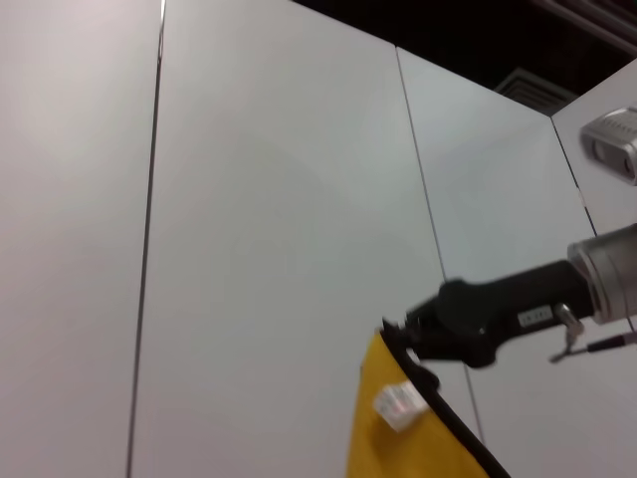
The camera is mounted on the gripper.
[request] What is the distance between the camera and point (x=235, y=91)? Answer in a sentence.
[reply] The range from the camera to point (x=235, y=91) is 27.3 inches.
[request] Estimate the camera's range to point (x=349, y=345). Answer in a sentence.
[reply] Measured from the camera, point (x=349, y=345) is 24.4 inches away.
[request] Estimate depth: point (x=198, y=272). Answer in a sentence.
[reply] The z-distance from the camera to point (x=198, y=272) is 22.3 inches.
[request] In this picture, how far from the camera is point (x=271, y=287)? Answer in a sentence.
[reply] From where the picture was taken, point (x=271, y=287) is about 23.6 inches away.
